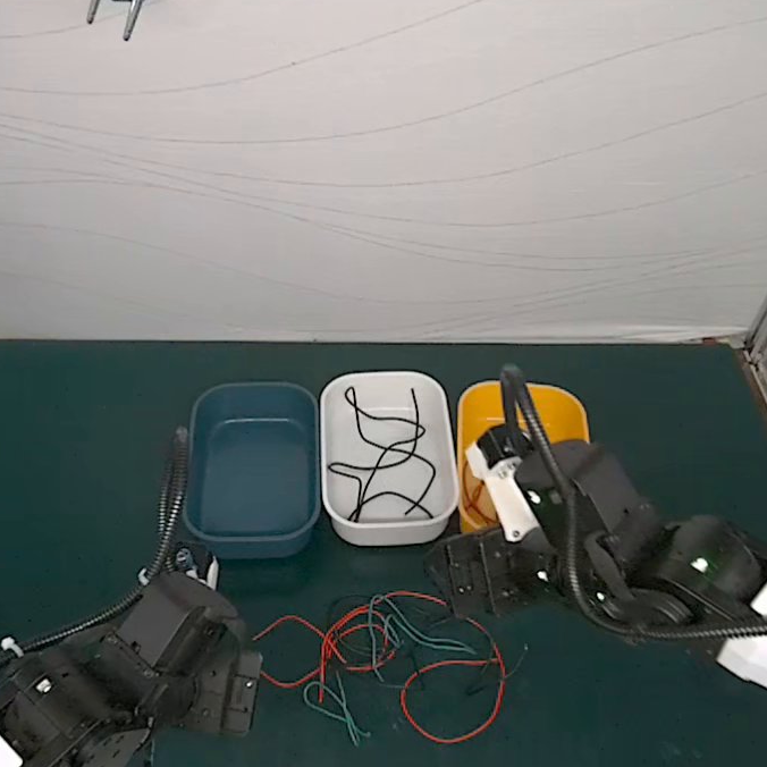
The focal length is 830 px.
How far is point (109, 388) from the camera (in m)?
1.091
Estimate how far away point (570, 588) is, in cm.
55.7
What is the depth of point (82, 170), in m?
1.035
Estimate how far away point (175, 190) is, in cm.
106.5
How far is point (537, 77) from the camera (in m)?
0.955
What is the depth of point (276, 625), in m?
0.937
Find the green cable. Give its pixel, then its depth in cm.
(331, 704), 88.5 cm
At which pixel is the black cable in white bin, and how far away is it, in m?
(406, 452), 1.094 m
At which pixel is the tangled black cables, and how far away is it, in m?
(319, 749), 0.862 m
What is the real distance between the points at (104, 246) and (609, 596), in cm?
82.7
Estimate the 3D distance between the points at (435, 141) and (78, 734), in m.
0.782
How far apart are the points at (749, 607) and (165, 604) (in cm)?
37.1
